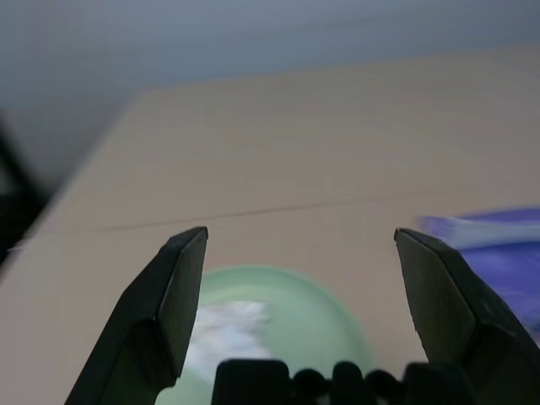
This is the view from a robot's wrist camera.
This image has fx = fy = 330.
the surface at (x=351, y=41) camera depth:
1313 millimetres
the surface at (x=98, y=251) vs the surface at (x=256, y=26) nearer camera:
The surface at (x=98, y=251)
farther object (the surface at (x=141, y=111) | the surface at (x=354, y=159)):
The surface at (x=141, y=111)
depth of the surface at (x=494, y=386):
67 millimetres
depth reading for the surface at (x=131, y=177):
532 millimetres
